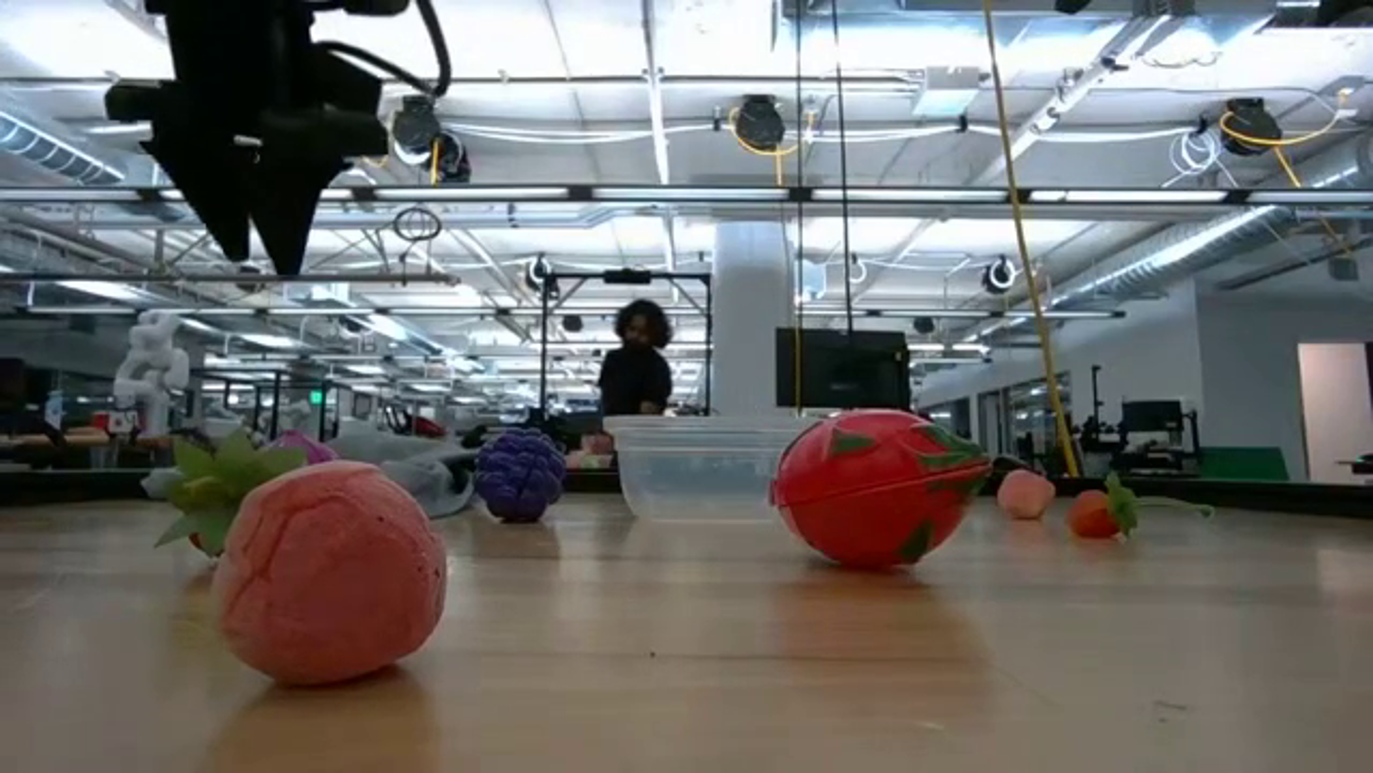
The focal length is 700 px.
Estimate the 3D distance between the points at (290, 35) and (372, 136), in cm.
8.9
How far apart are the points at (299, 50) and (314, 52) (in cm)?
0.8
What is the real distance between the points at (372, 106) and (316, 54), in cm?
4.2
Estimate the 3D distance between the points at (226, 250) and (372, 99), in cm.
13.0
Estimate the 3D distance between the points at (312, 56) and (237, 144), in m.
0.08
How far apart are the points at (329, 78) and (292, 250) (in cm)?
10.2
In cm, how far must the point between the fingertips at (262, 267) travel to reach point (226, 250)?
2.7
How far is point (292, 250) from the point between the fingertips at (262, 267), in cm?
3.8
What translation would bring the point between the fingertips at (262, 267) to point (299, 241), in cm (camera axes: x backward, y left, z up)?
2.1, -3.4, 1.1
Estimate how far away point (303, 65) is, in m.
0.39
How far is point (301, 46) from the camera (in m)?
0.39
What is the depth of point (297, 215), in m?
0.40
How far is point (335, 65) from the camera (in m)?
0.41
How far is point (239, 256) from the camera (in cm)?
44.1
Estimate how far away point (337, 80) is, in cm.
41.4
